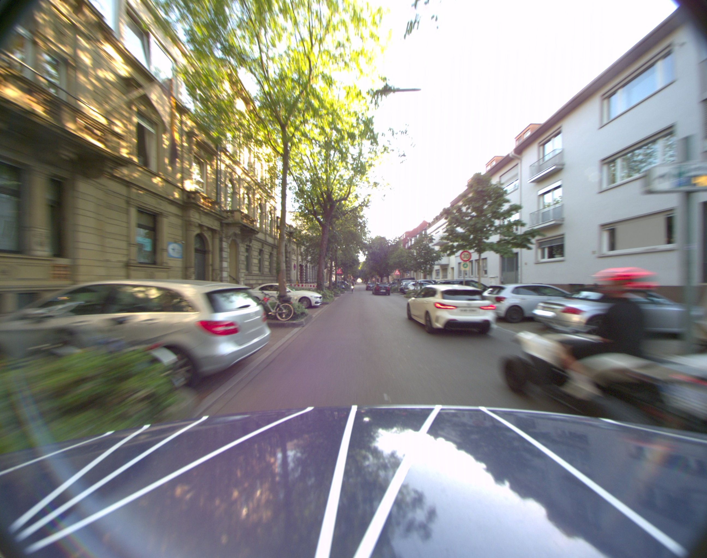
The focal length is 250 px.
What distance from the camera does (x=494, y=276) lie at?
825 inches

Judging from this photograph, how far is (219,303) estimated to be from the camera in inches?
146

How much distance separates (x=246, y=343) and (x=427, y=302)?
5450 mm

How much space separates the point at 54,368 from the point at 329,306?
13191mm

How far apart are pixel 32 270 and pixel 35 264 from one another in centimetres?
18

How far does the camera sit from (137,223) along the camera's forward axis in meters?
10.3

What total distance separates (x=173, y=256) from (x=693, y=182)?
1598 centimetres

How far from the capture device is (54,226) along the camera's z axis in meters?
7.23

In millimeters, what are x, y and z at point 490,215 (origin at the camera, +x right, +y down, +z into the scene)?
(5812, -2844, 10645)

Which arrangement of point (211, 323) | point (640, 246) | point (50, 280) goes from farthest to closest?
point (640, 246)
point (50, 280)
point (211, 323)

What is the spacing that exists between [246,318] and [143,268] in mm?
8690

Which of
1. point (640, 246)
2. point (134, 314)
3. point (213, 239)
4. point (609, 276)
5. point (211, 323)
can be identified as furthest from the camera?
point (213, 239)

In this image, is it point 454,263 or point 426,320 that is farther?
point 454,263

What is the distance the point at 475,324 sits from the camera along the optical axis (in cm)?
624

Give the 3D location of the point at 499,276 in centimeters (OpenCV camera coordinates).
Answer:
(1177, -38, 2026)

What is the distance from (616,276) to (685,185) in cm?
868

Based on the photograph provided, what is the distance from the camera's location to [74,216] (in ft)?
23.9

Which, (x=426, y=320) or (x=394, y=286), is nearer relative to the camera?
(x=426, y=320)

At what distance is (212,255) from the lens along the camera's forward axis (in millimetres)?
14224

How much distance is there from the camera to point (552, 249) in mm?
16938

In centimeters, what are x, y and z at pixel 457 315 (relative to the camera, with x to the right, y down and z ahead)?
(261, 86, 634)

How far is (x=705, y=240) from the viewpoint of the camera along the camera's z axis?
27.2 feet

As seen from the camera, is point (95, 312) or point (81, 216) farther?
point (81, 216)
